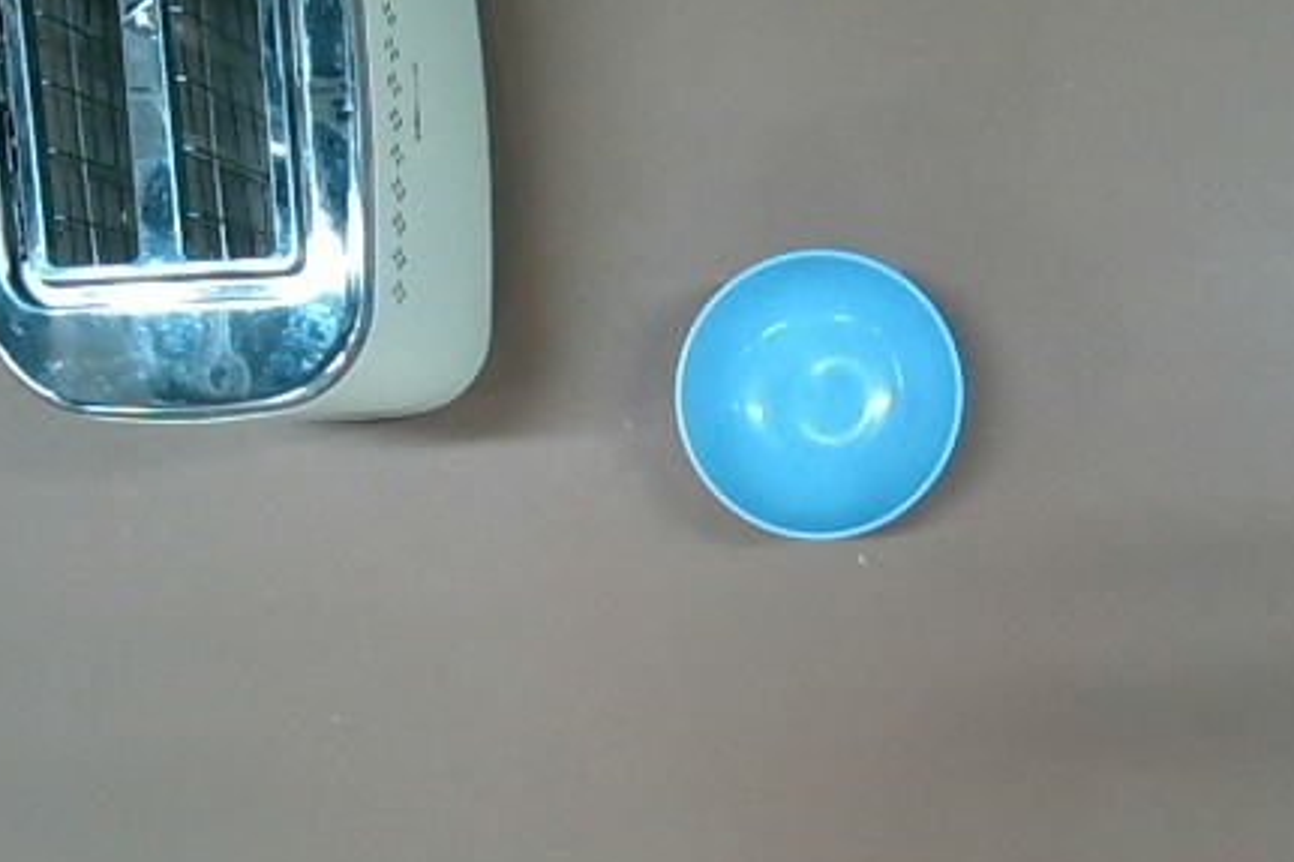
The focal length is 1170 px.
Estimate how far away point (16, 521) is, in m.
0.618
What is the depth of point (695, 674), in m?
0.615
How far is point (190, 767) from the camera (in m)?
0.628
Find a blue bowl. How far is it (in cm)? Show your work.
Location: (818, 397)
Edges: (674, 394), (965, 394)
Apparent size = 965 - 674 = 291 px
Real size ≈ 14.1 cm
Depth = focal length · real size / apparent size = 1170 · 14.1 / 291 = 56.7 cm
